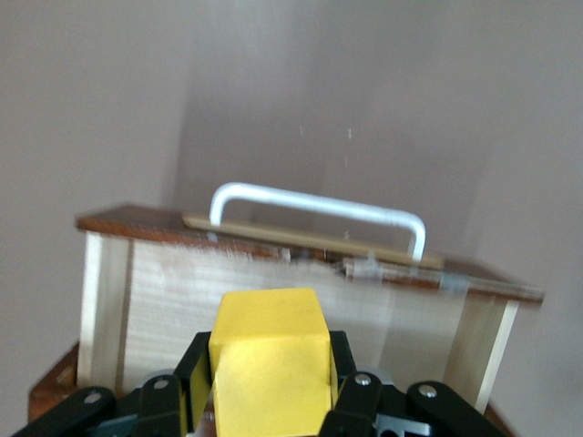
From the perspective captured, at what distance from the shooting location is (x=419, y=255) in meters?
0.28

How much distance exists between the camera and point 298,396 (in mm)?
152

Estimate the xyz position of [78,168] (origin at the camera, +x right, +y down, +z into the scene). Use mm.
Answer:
(-243, -58, 395)

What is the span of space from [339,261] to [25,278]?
1.294 ft

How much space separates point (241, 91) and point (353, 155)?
0.469 ft

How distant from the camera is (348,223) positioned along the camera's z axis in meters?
0.42

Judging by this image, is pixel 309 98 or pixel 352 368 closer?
pixel 352 368

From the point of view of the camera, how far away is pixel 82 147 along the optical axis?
0.39 m

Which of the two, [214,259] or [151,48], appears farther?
[151,48]

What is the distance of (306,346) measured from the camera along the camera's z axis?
0.479 feet

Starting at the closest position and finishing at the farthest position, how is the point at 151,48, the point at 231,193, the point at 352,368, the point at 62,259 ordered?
the point at 352,368
the point at 231,193
the point at 151,48
the point at 62,259

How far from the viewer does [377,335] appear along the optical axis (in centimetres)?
30.8

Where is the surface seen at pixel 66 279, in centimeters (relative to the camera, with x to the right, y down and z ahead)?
(-27.4, 7.1, 42.0)

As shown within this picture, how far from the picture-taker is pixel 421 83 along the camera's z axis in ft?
1.27

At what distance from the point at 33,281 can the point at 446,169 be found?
508mm

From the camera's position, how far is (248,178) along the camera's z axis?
0.41m

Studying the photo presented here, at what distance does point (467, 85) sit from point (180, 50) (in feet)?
1.03
